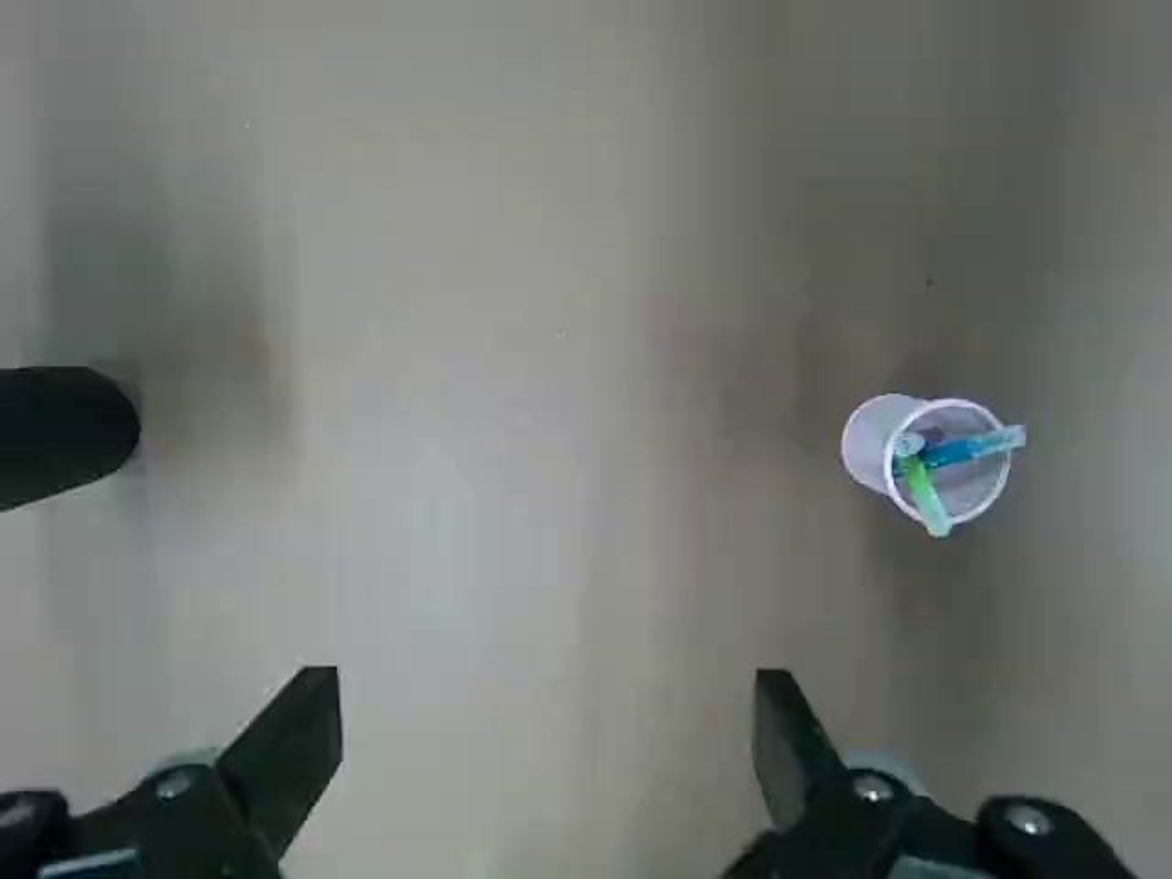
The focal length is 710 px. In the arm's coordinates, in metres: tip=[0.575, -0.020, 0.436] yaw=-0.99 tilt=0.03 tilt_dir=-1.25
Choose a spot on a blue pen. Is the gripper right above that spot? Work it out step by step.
Blue pen: at (956, 445)
Where the gripper would land: (573, 441)
Error right in the image ≈ 0.274 m
Error up in the image ≈ 0.004 m
Image right, in the arm's axes = (cos(yaw), sin(yaw)) = (cos(-0.99), sin(-0.99)) = (0.549, -0.836)
Image up, in the arm's axes = (-sin(yaw), cos(yaw)) = (0.836, 0.549)
Move = error right × image right + error up × image up = 0.274 × (0.549, -0.836) + 0.004 × (0.836, 0.549) = (0.154, -0.227) m
Target = tip + move = (0.575, -0.020) + (0.154, -0.227) = (0.729, -0.247) m
Length of the move = √(0.154² + (-0.227)²) = 0.274 m
Lined up (within 0.02 m)? 0.274 ≥ 0.02, so no
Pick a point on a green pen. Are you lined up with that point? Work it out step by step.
Green pen: at (927, 500)
Where the gripper would land: (573, 441)
Error right in the image ≈ 0.253 m
Error up in the image ≈ -0.034 m
Image right, in the arm's axes = (cos(yaw), sin(yaw)) = (cos(-0.99), sin(-0.99)) = (0.549, -0.836)
Image up, in the arm's axes = (-sin(yaw), cos(yaw)) = (0.836, 0.549)
Move = error right × image right + error up × image up = 0.253 × (0.549, -0.836) + (-0.034) × (0.836, 0.549) = (0.110, -0.230) m
Target = tip + move = (0.575, -0.020) + (0.110, -0.230) = (0.685, -0.250) m
Length of the move = √(0.110² + (-0.230)²) = 0.255 m
Lined up (within 0.02 m)? 0.255 ≥ 0.02, so no
